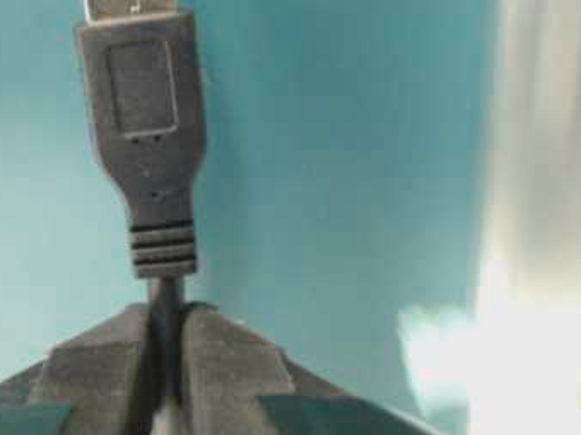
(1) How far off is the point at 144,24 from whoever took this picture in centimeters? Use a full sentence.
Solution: The picture puts the point at 144,24 at a depth of 15.1 cm.
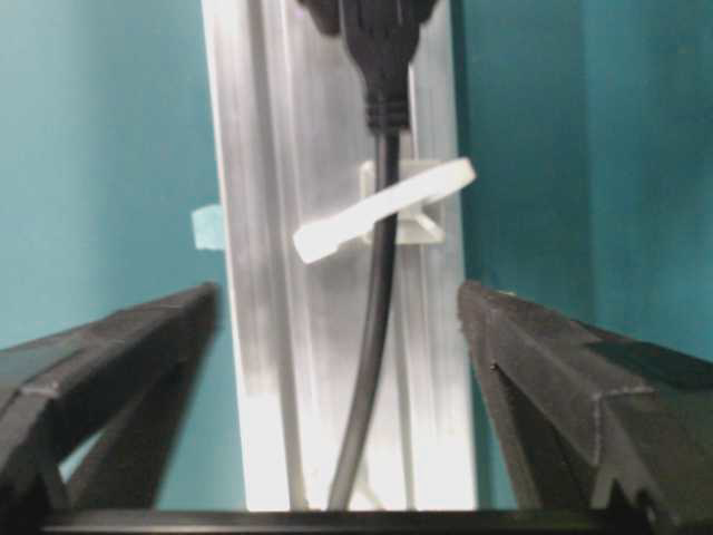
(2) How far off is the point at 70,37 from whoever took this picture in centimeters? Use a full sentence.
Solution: The picture puts the point at 70,37 at a depth of 19.8 cm.
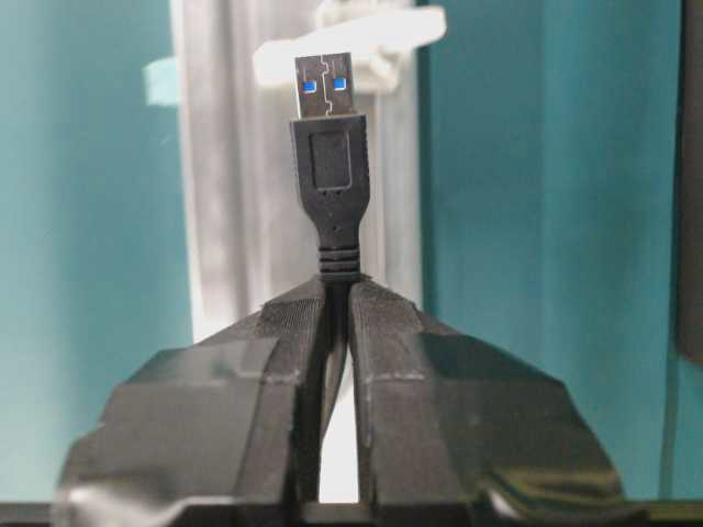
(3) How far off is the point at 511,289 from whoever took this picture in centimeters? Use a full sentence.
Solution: The picture puts the point at 511,289 at a depth of 22.1 cm.
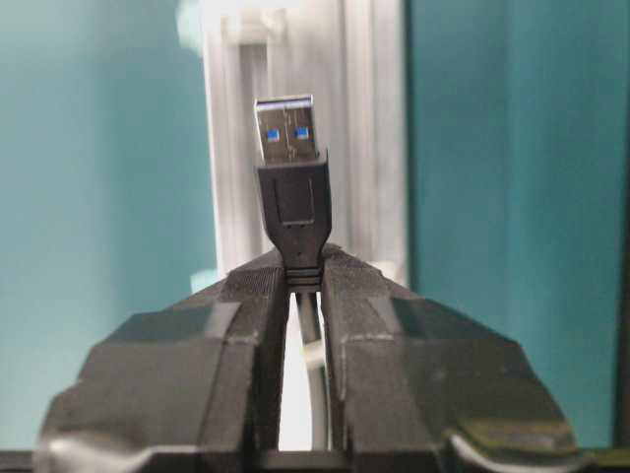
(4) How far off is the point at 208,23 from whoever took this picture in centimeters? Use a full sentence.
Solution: The picture puts the point at 208,23 at a depth of 20.0 cm.
